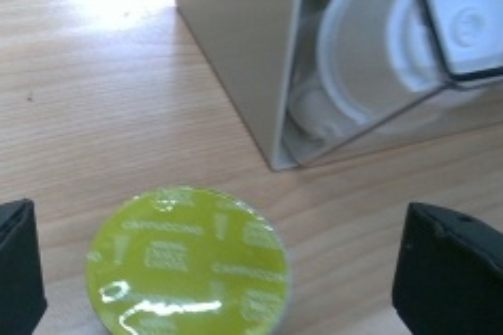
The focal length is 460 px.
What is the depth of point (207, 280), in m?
0.119
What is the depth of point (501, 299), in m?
0.065
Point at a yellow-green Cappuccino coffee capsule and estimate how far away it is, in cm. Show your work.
Pixel: (188, 272)
Edge pixels: (88, 277), (288, 277)
Apparent span = 288 − 88 = 200 px
Physical span ≈ 5.2 cm
Distance from the camera = focal length × physical span / apparent span = 460 × 5.2 / 200 = 12.0 cm
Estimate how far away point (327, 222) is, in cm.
17.7
